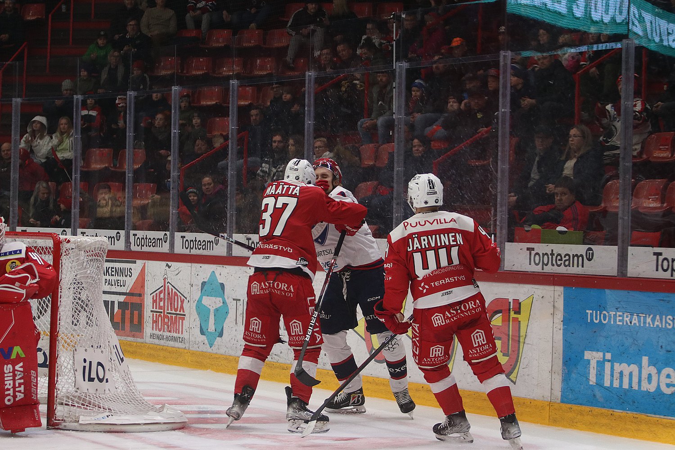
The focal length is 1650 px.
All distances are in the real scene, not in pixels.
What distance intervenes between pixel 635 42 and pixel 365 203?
326 centimetres

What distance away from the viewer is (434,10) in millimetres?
12117

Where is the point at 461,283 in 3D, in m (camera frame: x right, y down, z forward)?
(0.70, 0.33, 9.24)

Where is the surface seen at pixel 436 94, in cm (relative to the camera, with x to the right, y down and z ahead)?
(73, -96, 1212)

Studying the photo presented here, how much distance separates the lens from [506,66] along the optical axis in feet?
37.4

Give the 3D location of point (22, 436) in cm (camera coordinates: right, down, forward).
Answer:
(-170, 114, 888)

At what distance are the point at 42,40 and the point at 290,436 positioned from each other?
19041mm

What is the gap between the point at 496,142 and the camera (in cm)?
1145

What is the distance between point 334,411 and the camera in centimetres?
1119

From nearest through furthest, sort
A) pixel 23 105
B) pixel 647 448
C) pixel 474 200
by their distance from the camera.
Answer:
1. pixel 647 448
2. pixel 474 200
3. pixel 23 105

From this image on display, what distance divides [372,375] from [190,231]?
3.76 meters

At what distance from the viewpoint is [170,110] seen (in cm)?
1605

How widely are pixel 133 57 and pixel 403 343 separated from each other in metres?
6.09

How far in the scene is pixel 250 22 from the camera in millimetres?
19422

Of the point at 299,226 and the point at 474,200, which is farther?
the point at 474,200

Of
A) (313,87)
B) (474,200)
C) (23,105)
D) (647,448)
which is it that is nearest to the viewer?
(647,448)

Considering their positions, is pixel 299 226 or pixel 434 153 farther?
pixel 434 153

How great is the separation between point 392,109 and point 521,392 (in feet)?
9.44

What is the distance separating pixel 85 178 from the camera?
1747 centimetres

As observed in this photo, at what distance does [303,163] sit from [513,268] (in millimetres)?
1907

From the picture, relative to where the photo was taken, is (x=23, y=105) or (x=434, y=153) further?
(x=23, y=105)

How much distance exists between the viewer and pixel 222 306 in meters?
14.8

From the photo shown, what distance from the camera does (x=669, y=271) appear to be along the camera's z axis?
969 centimetres
